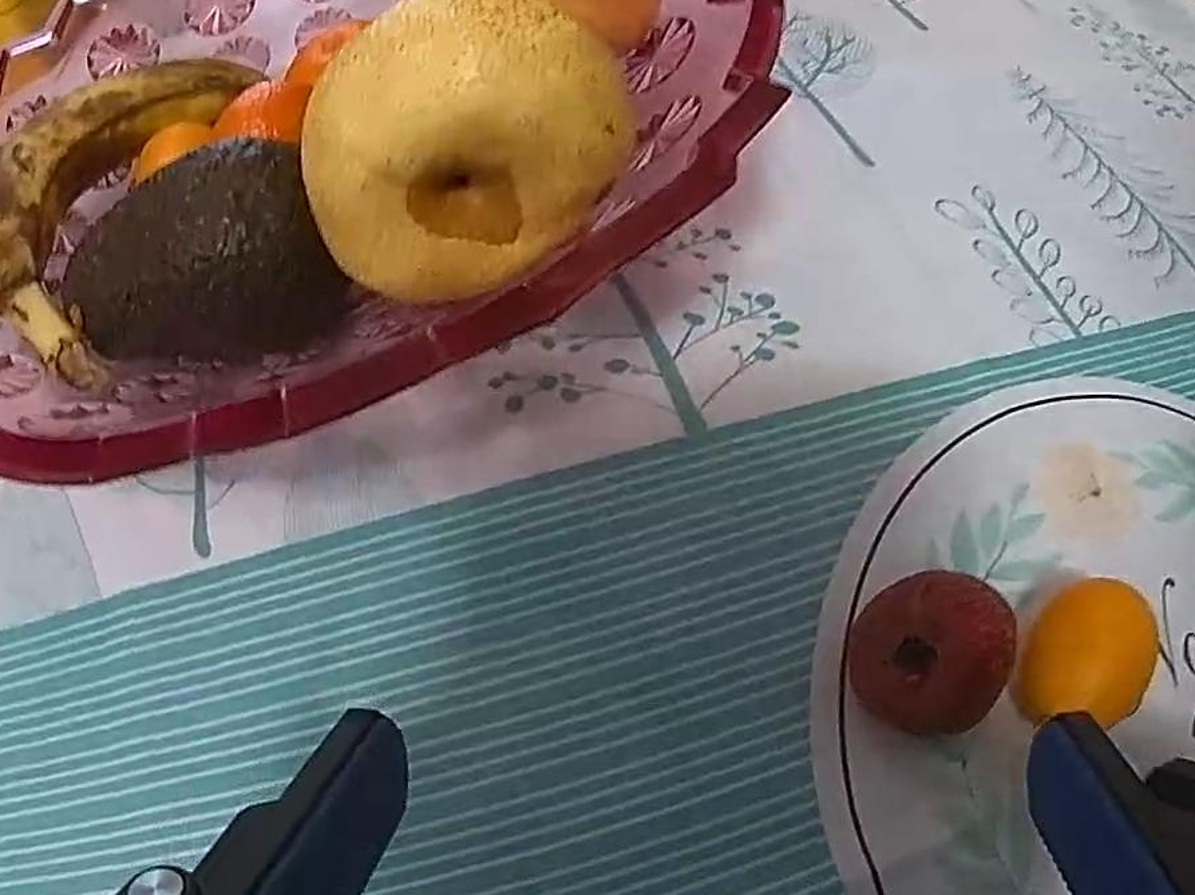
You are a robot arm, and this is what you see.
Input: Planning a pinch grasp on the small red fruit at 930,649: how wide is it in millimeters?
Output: 35 mm
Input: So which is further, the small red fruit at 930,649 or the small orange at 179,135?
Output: The small orange
